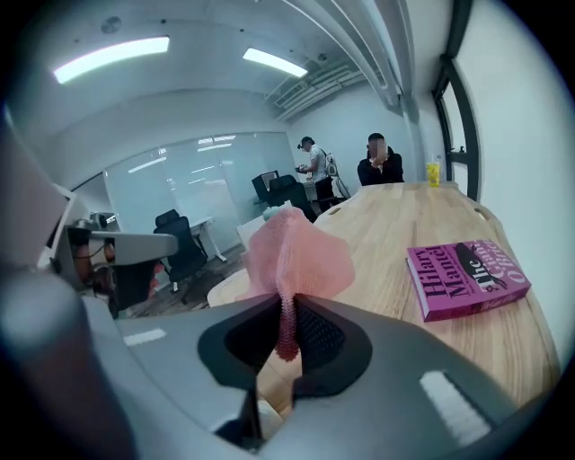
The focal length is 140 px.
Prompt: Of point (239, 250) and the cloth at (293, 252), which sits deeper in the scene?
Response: point (239, 250)

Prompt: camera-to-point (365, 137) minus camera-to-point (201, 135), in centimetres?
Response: 34 cm

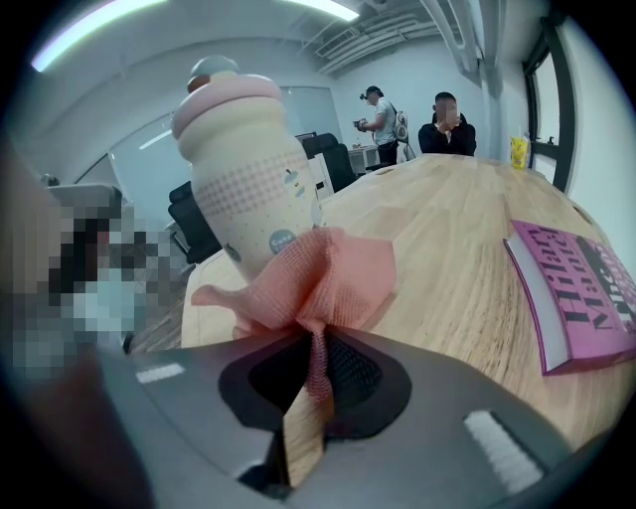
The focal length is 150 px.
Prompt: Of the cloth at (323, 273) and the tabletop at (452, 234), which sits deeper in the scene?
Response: the tabletop

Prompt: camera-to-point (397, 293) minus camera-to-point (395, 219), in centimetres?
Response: -10 cm

